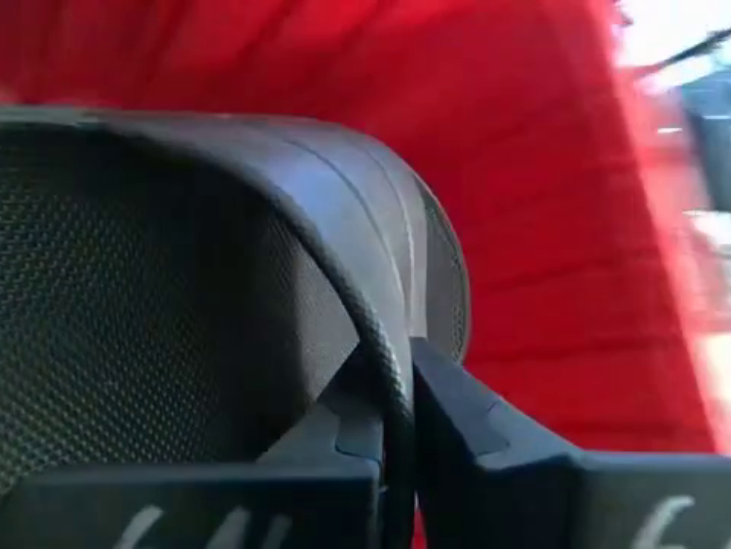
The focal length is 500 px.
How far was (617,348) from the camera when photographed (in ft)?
0.769

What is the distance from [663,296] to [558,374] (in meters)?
0.065

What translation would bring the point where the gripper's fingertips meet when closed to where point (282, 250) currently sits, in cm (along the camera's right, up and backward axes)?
(-3.1, 2.6, -3.9)

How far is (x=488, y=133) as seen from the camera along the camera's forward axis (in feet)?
0.793

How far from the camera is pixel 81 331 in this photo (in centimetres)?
11.9

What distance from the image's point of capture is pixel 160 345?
0.425ft

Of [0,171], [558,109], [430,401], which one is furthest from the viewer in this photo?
[558,109]

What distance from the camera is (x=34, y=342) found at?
11.4 cm

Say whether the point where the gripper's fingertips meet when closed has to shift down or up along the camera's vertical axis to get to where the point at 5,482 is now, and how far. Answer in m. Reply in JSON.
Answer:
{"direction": "down", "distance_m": 0.029}

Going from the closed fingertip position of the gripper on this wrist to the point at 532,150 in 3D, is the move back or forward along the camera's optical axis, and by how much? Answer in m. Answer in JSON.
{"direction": "forward", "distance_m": 0.124}

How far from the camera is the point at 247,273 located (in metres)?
0.143

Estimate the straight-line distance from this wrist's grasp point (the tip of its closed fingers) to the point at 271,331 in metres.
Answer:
0.051

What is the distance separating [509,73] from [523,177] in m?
0.048

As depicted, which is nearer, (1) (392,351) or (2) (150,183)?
(1) (392,351)

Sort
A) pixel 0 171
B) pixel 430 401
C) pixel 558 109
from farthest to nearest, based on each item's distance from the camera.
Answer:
pixel 558 109 > pixel 0 171 > pixel 430 401

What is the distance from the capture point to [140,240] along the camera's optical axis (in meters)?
0.127

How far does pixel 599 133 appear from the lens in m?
0.215

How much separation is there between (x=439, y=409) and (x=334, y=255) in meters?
0.028

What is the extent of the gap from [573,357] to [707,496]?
23.0 centimetres

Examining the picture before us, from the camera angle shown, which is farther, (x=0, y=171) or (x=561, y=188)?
(x=561, y=188)

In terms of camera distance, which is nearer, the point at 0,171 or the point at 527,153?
the point at 0,171

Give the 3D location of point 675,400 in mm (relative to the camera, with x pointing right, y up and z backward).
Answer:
(137, -56, -221)

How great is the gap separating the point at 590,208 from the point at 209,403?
0.601 ft

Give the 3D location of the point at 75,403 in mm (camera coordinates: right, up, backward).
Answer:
(-72, -32, -118)

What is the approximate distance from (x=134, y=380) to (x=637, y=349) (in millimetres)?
212

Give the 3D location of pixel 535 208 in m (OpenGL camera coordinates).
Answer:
(0.082, 0.032, -0.241)

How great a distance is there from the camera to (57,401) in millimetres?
116
